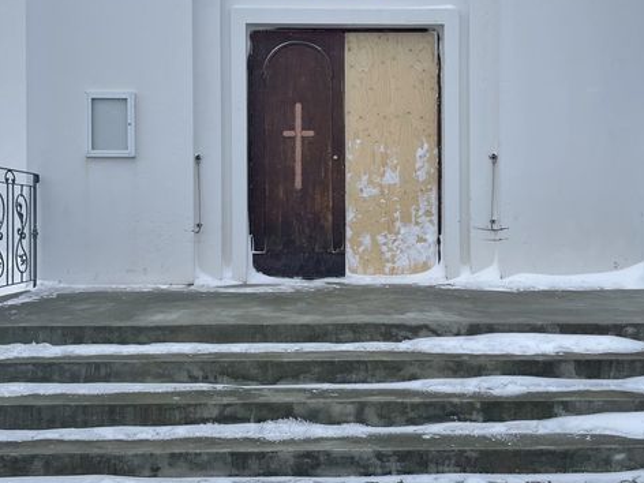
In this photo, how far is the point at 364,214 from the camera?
6965 millimetres

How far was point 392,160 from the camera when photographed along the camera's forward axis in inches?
275

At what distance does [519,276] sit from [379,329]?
2.79 metres

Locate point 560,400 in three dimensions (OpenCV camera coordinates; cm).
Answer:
(135, 90, 380)

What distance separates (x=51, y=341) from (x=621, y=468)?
3509 millimetres

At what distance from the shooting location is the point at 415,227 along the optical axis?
276 inches

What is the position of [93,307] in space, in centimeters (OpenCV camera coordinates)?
(-177, 51, 522)

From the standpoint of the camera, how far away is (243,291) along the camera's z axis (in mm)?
6154

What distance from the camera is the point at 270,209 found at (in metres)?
6.94

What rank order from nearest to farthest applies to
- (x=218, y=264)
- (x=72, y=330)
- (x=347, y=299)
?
(x=72, y=330), (x=347, y=299), (x=218, y=264)

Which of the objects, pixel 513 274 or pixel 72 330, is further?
pixel 513 274

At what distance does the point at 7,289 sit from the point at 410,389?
4649mm

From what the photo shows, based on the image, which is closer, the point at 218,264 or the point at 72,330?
the point at 72,330

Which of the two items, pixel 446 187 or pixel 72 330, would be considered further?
pixel 446 187

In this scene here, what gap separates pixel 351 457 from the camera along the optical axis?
3496 mm

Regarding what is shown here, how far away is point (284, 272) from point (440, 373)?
123 inches

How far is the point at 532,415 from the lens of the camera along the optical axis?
3.80 m

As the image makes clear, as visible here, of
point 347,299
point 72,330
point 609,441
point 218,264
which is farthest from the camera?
point 218,264

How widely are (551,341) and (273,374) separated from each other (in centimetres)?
181

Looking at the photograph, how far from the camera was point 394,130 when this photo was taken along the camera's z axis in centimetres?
697

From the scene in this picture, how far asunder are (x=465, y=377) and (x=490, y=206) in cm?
307

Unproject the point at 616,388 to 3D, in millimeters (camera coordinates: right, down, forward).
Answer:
(1754, 872, 3985)

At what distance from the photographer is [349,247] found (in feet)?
22.9
